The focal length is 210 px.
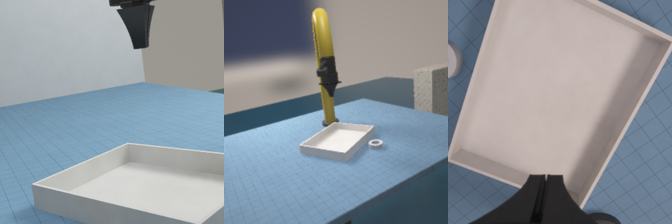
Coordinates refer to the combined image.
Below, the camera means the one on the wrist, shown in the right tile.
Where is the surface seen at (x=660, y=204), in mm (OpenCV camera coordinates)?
(168, 155, 352)

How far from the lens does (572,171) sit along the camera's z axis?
1.095 ft

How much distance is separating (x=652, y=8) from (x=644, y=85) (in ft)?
0.325

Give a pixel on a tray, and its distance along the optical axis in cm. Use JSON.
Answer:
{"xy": [555, 89], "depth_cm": 29.7}

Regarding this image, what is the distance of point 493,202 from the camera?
359 millimetres

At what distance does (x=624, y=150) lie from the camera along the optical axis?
1.065 ft

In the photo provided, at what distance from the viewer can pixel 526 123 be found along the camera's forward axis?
0.313 meters

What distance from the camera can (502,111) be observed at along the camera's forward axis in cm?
30.8

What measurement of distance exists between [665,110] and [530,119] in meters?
0.199

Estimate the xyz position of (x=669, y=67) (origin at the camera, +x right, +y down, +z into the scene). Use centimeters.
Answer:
(15.1, -6.1, 28.7)

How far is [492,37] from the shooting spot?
0.261 metres

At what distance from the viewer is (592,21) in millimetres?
270

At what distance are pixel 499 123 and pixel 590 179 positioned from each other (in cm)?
16.1

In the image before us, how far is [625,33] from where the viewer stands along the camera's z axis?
0.897 ft

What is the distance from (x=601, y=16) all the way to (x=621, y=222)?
332mm
